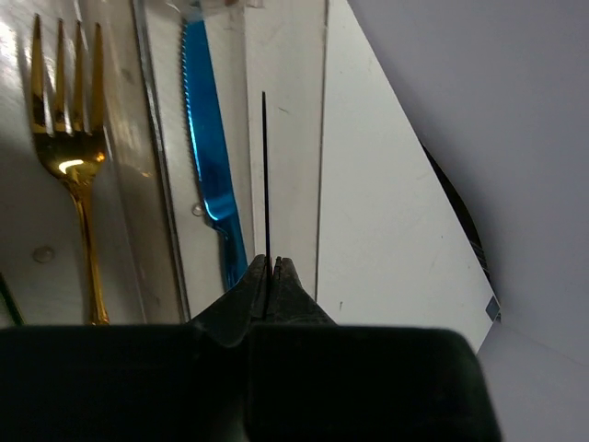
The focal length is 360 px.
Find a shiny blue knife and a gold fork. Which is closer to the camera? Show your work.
Shiny blue knife: at (203, 110), depth ≈ 18.9 cm
Gold fork: at (72, 156), depth ≈ 15.4 cm
Comparison: 15.4 < 18.9
Closer to the camera: gold fork
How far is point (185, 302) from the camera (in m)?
0.223
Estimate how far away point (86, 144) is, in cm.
15.6
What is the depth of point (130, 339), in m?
0.034
